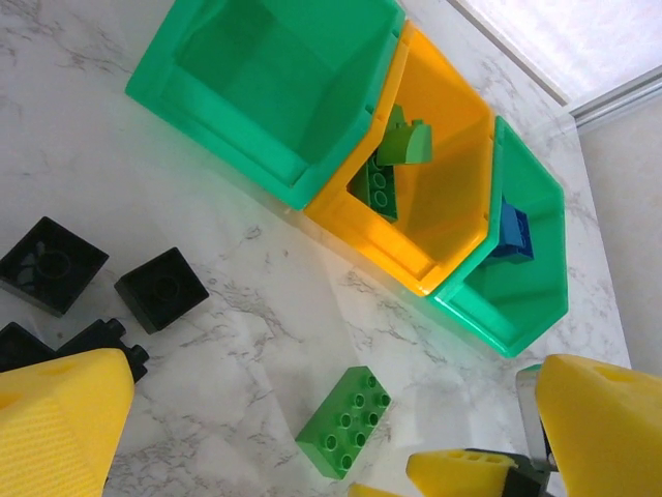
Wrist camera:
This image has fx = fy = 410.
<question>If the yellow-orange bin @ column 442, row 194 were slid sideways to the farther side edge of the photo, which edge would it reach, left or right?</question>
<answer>Left.</answer>
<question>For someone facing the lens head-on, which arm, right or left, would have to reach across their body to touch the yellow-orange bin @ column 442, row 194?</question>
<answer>Right.</answer>
